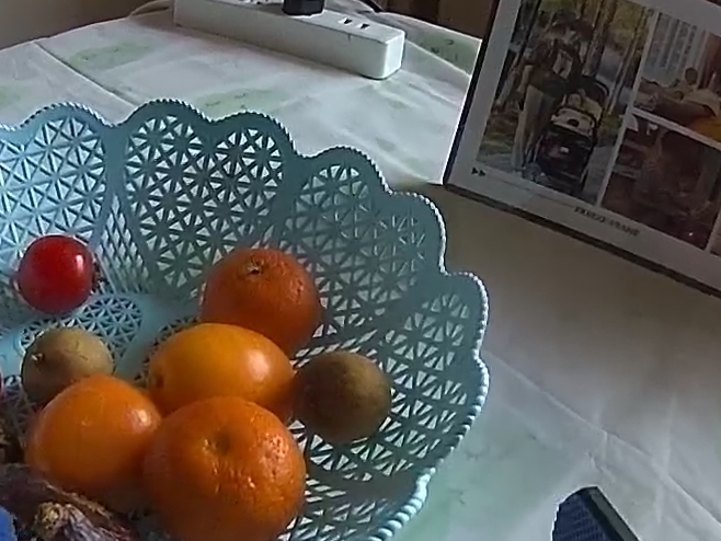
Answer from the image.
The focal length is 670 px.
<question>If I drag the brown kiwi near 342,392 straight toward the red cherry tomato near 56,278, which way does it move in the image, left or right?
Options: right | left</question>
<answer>left</answer>
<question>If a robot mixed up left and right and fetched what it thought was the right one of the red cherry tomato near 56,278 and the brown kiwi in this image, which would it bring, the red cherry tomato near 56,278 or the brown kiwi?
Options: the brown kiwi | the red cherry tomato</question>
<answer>the red cherry tomato</answer>
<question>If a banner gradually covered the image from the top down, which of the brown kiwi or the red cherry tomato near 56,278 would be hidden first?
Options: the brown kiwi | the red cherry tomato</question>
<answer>the red cherry tomato</answer>
